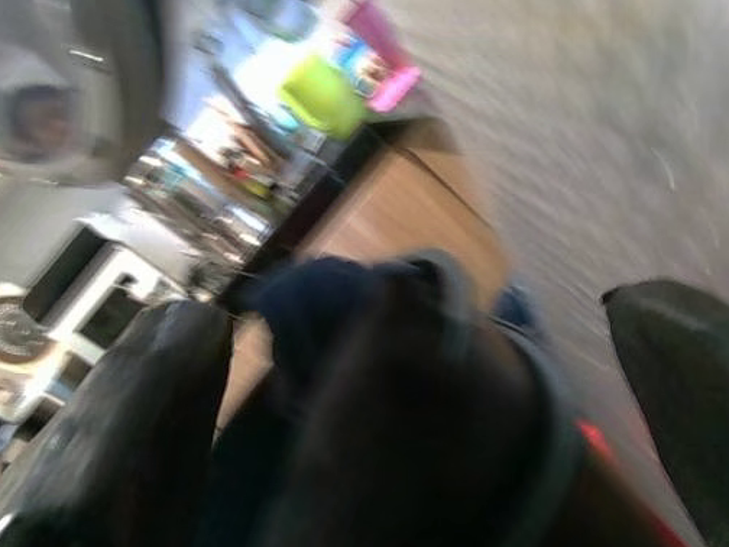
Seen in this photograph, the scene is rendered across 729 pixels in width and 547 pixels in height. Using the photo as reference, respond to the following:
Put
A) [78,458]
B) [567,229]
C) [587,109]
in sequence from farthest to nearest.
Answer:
[567,229] > [587,109] > [78,458]

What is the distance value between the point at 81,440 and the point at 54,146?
31.7cm

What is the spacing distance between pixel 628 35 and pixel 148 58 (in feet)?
0.743

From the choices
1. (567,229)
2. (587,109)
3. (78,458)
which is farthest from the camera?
(567,229)

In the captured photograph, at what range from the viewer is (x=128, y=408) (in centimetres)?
6.7

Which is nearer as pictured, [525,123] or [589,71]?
[589,71]

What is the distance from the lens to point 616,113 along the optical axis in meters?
0.115

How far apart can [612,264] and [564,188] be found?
1.00 inches

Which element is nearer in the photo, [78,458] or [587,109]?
[78,458]

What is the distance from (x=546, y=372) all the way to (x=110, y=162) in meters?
0.267

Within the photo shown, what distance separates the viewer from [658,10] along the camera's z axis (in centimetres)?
8.7

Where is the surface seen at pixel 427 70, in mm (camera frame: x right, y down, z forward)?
(22, -70, 200)

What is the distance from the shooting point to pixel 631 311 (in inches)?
3.60

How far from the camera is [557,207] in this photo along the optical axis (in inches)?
6.95

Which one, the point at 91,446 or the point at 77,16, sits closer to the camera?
the point at 91,446

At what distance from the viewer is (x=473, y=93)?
0.594 feet

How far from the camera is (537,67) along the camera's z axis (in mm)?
133

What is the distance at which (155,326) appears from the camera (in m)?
0.083

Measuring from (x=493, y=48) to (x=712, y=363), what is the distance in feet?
0.337

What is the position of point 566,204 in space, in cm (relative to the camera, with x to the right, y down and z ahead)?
(5.9, -2.0, 16.9)

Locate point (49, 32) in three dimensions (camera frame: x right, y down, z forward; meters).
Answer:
(-0.135, -0.103, 0.250)

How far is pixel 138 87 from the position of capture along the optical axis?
27.5 centimetres
